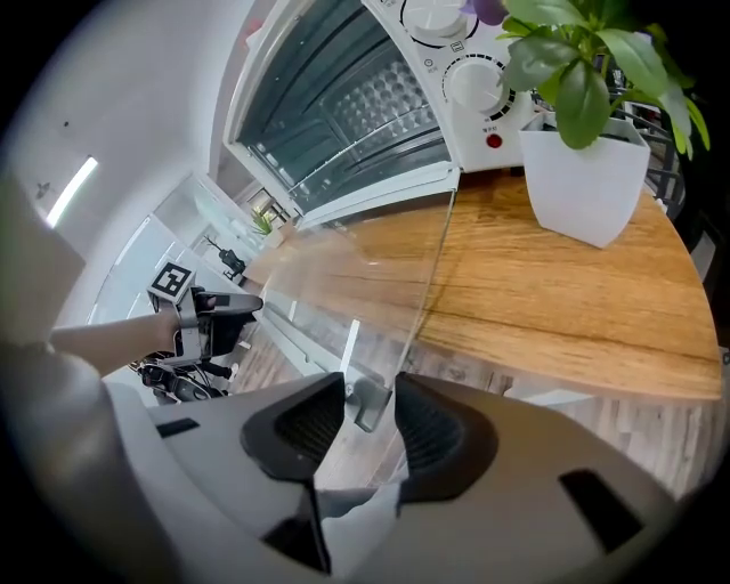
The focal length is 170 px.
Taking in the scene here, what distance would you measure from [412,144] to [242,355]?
2821 mm

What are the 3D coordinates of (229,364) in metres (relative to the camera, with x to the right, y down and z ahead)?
(-2.125, 1.146, 2.079)

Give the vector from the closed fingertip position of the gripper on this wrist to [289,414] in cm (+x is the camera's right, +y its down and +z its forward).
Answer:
(-2.6, -0.2, -4.9)

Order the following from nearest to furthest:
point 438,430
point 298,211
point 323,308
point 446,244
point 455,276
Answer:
point 438,430 → point 455,276 → point 446,244 → point 323,308 → point 298,211

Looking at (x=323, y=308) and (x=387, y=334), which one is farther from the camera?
(x=323, y=308)

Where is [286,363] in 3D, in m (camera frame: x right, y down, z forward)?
(-0.764, 0.686, 1.433)

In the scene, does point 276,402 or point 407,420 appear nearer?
point 276,402

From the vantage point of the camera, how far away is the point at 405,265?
0.452ft

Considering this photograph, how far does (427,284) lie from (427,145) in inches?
6.02

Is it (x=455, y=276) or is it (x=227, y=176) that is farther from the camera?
(x=227, y=176)

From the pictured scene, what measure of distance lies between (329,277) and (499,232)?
0.540 feet

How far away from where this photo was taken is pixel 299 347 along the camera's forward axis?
15.4cm

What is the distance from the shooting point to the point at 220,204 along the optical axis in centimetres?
212.2

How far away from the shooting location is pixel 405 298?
123 millimetres

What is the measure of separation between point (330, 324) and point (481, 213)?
16.3cm

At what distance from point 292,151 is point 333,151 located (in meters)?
0.116

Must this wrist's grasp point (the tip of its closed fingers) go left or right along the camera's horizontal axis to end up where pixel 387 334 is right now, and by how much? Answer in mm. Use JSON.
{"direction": "right", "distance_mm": 20}

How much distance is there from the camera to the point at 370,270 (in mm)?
158

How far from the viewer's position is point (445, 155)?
141 mm

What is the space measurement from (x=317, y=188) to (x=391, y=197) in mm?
169

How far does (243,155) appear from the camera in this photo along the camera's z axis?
23.9cm

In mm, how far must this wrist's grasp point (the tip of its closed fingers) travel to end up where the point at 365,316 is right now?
43

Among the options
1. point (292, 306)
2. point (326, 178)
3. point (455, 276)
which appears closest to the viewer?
point (455, 276)

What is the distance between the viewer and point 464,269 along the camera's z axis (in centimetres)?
10.5

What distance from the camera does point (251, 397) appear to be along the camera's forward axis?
0.203 ft

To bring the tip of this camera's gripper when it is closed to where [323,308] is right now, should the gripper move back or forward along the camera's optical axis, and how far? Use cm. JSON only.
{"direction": "forward", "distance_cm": 5.6}

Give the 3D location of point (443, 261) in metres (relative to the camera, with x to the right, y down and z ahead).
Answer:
(0.053, -0.020, 0.119)
